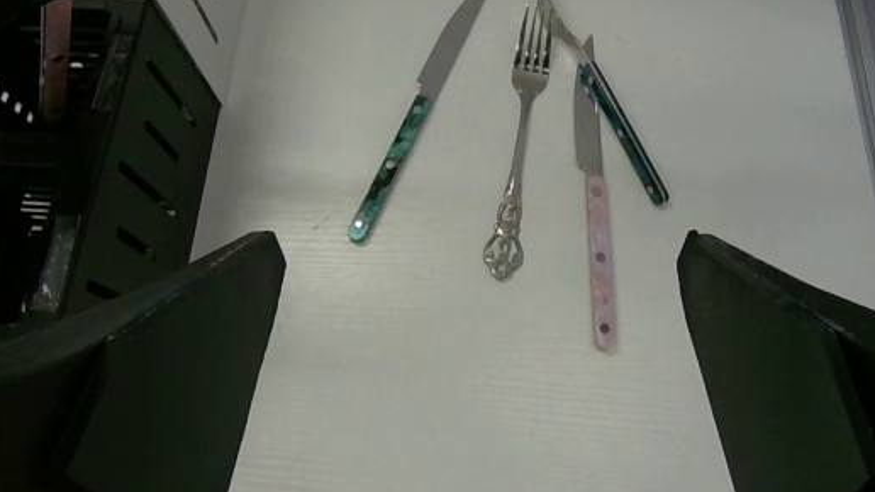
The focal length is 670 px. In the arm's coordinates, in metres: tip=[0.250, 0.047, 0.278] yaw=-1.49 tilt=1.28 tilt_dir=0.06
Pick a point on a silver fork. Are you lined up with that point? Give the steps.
Silver fork: at (502, 253)
Spot straight below the gripper: (462, 378)
Error right in the image ≈ 0.025 m
Error up in the image ≈ 0.078 m
Image right, in the arm's axes = (cos(yaw), sin(yaw)) = (cos(-1.49), sin(-1.49)) = (0.081, -0.997)
Image up, in the arm's axes = (-sin(yaw), cos(yaw)) = (0.997, 0.081)
Move = error right × image right + error up × image up = 0.025 × (0.081, -0.997) + 0.078 × (0.997, 0.081) = (0.080, -0.019) m
Goal = tip + move = (0.250, 0.047) + (0.080, -0.019) = (0.330, 0.028) m
Distance to move = √(0.080² + (-0.019)²) = 0.082 m
Lined up (within 0.02 m)? 0.082 ≥ 0.02, so no
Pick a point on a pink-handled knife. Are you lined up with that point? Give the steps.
Pink-handled knife: at (589, 131)
Spot straight below the gripper: (462, 378)
Error right in the image ≈ 0.089 m
Error up in the image ≈ 0.167 m
Image right, in the arm's axes = (cos(yaw), sin(yaw)) = (cos(-1.49), sin(-1.49)) = (0.081, -0.997)
Image up, in the arm's axes = (-sin(yaw), cos(yaw)) = (0.997, 0.081)
Move = error right × image right + error up × image up = 0.089 × (0.081, -0.997) + 0.167 × (0.997, 0.081) = (0.174, -0.075) m
Goal = tip + move = (0.250, 0.047) + (0.174, -0.075) = (0.424, -0.028) m
Distance to move = √(0.174² + (-0.075)²) = 0.189 m
Lined up (within 0.02 m)? 0.189 ≥ 0.02, so no
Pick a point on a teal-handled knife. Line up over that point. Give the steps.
Teal-handled knife: at (457, 29)
Spot straight below the gripper: (462, 378)
Error right in the image ≈ -0.006 m
Error up in the image ≈ 0.252 m
Image right, in the arm's axes = (cos(yaw), sin(yaw)) = (cos(-1.49), sin(-1.49)) = (0.081, -0.997)
Image up, in the arm's axes = (-sin(yaw), cos(yaw)) = (0.997, 0.081)
Move = error right × image right + error up × image up = -0.006 × (0.081, -0.997) + 0.252 × (0.997, 0.081) = (0.251, 0.026) m
Goal = tip + move = (0.250, 0.047) + (0.251, 0.026) = (0.501, 0.073) m
Distance to move = √(0.251² + 0.026²) = 0.252 m
Lined up before moving (within 0.02 m)? 0.252 ≥ 0.02, so no
